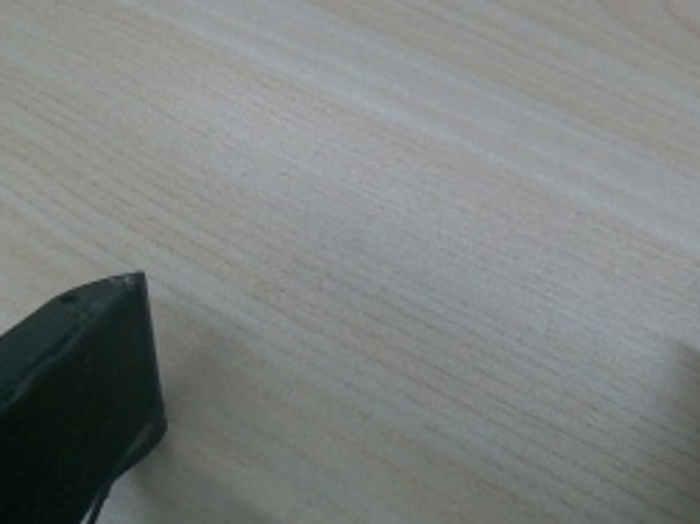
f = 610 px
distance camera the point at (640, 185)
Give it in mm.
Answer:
111mm
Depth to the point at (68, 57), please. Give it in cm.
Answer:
13.4cm
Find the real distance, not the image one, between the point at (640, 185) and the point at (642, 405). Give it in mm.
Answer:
42mm
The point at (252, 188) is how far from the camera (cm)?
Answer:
11.6cm
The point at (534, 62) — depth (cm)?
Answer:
12.5cm
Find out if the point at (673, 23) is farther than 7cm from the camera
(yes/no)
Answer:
yes
